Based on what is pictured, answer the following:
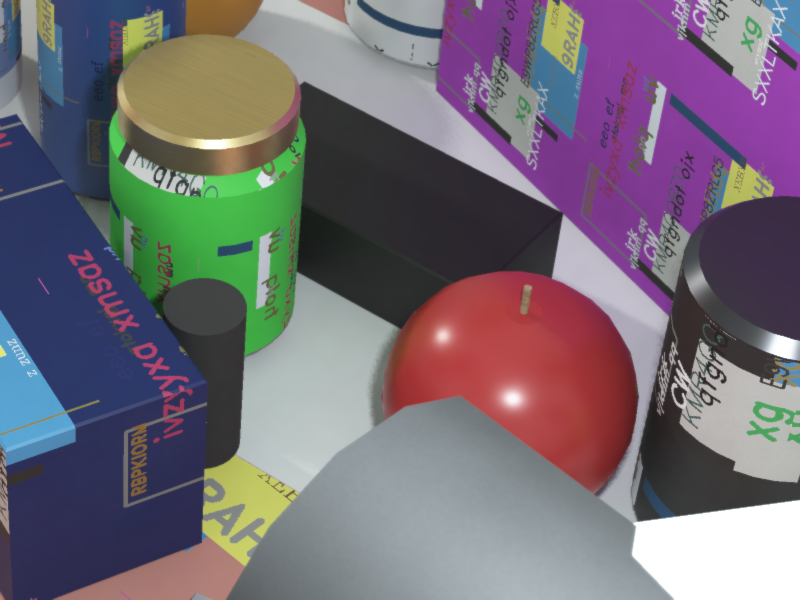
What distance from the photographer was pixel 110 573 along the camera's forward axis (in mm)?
710

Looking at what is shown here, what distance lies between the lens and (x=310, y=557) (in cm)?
36.3

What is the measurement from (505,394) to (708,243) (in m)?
0.08

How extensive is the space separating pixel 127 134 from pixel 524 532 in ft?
1.29

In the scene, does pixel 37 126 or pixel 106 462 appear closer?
pixel 106 462

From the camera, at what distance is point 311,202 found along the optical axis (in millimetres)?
800

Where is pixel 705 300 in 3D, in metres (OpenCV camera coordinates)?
(0.090, 0.000, 0.669)

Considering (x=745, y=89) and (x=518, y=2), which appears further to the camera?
(x=518, y=2)

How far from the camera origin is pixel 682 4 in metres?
0.75

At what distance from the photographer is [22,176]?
2.413 feet

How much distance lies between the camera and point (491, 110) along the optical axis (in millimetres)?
876

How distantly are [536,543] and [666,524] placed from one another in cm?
2.6

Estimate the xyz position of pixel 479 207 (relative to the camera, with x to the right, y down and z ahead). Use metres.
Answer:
(0.028, -0.033, 0.806)

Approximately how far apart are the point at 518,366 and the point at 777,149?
11.8cm

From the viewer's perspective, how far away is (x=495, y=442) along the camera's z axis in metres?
0.38

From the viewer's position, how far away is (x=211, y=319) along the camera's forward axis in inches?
28.05

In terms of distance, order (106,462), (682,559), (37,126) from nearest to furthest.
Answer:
(682,559)
(106,462)
(37,126)
